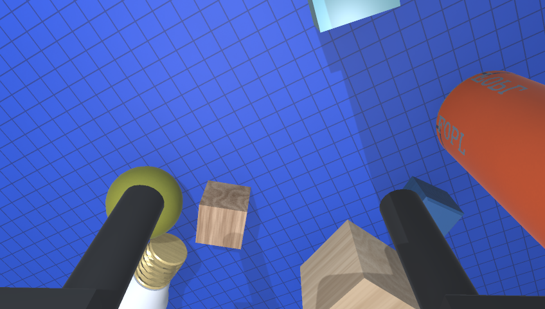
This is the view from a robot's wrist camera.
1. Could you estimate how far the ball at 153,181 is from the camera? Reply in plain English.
In this image, the depth of the ball at 153,181 is roughly 193 mm.
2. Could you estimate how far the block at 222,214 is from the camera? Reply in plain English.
In this image, the depth of the block at 222,214 is roughly 201 mm.
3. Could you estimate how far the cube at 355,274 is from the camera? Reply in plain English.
In this image, the depth of the cube at 355,274 is roughly 195 mm.
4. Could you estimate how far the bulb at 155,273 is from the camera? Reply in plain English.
In this image, the depth of the bulb at 155,273 is roughly 215 mm.
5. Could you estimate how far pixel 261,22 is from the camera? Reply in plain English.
In this image, the depth of pixel 261,22 is roughly 182 mm.
